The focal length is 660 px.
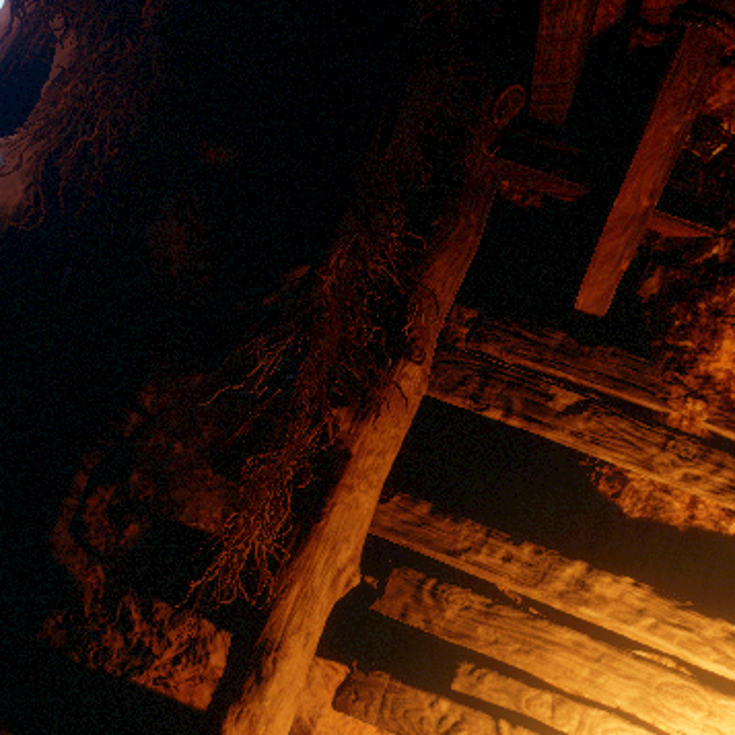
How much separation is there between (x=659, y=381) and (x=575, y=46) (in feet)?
4.63

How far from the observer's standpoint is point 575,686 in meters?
2.72

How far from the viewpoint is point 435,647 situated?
3.29 meters

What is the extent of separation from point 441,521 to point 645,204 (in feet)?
5.26

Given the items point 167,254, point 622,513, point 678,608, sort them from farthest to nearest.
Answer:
point 167,254 > point 622,513 > point 678,608

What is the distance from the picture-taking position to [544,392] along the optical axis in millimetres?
2972

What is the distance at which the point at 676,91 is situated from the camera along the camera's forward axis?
238cm

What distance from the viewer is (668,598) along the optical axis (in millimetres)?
2698

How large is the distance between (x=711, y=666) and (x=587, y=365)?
144 cm

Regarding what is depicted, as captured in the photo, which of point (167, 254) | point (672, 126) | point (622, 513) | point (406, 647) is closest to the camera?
point (672, 126)

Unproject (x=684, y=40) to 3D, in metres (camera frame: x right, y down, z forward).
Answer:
(1.10, -1.11, 2.29)

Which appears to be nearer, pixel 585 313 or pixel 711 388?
pixel 711 388

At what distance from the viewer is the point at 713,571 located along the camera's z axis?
2.85 m

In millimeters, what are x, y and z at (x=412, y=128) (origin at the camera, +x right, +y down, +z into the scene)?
(200, -942, 2778)

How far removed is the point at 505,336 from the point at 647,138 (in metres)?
1.00

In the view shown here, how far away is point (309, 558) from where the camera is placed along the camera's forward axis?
269 cm

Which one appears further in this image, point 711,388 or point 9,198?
point 9,198

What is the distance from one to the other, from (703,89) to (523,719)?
2.85 metres

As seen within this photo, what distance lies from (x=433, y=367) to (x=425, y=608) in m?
1.12

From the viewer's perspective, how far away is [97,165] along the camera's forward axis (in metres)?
2.95

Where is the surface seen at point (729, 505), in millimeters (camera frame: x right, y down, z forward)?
(1629, 618, 2737)

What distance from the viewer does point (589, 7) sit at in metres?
2.33

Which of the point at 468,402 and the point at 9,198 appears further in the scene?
the point at 9,198
